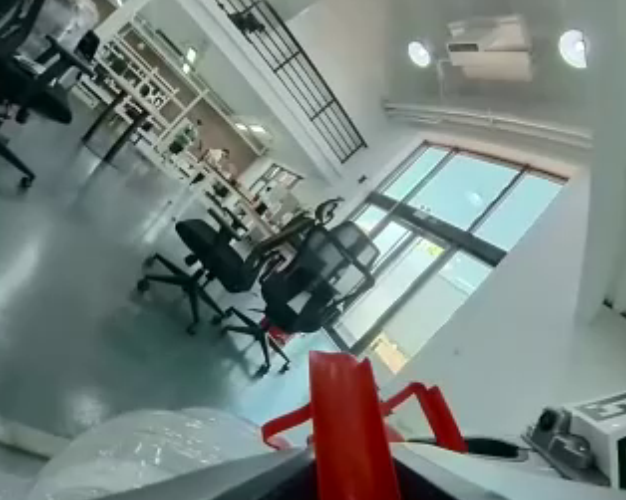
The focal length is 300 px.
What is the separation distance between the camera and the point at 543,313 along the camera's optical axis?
2.695 m

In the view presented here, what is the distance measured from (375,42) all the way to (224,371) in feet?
23.445

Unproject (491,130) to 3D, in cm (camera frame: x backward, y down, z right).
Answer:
(-486.0, -230.4, 317.0)

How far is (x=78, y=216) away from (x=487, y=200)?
5.162 meters

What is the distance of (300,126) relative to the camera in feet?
20.336

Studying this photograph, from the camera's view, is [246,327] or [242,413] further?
[246,327]

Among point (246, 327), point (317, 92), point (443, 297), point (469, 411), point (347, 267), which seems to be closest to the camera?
point (347, 267)

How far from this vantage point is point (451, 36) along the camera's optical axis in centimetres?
454.9

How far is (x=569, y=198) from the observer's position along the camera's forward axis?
3.206 meters

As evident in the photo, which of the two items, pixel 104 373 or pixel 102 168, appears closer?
pixel 104 373

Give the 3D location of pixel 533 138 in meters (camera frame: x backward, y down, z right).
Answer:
(-4.183, -2.006, 3.569)

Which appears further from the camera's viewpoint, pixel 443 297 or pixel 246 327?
pixel 443 297

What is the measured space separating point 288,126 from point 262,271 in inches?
186.41

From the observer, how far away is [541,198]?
3.868 metres

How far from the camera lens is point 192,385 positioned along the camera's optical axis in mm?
1283

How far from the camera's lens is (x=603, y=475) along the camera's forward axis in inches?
4.18

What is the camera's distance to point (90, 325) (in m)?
1.077

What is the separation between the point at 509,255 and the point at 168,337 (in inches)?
148.11

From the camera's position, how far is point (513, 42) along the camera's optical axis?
11.759ft

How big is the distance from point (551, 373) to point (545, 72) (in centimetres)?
450.3

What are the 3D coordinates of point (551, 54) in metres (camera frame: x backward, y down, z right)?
(-3.379, -3.113, 3.391)

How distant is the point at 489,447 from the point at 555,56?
219.66 inches

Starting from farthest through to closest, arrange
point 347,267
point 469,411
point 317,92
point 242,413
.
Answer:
point 317,92
point 469,411
point 347,267
point 242,413
